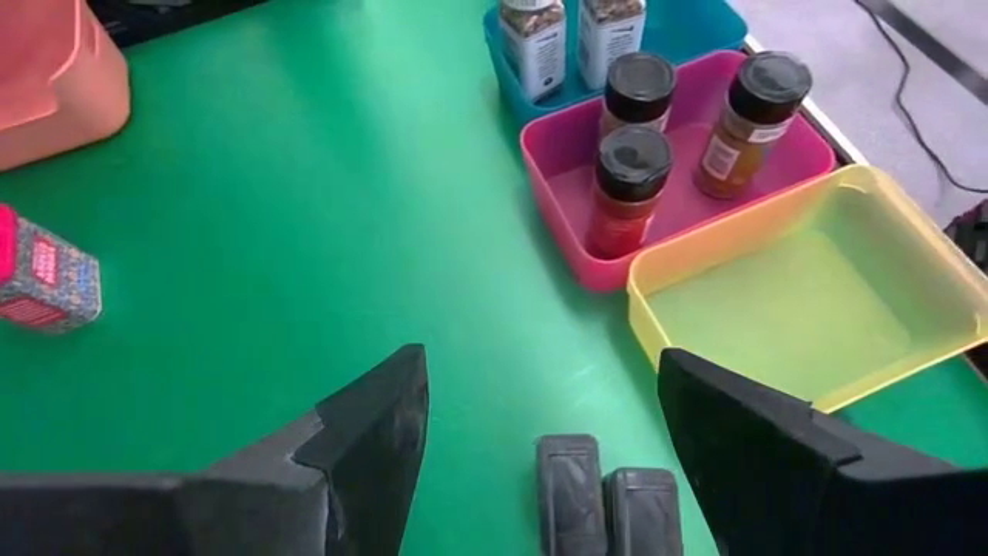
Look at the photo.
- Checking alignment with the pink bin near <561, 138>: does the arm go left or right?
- To grasp the pink bin near <561, 138>, the jaws have to slide right.
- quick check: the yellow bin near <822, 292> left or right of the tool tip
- Compared with the jaws, the yellow bin near <822, 292> is off to the right.
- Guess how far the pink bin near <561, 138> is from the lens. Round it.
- The camera sees the pink bin near <561, 138> at a depth of 38 cm.
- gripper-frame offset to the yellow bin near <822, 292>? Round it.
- The TCP reaches the yellow bin near <822, 292> after a tool-frame translation of 22 cm right, 8 cm down and 24 cm forward.
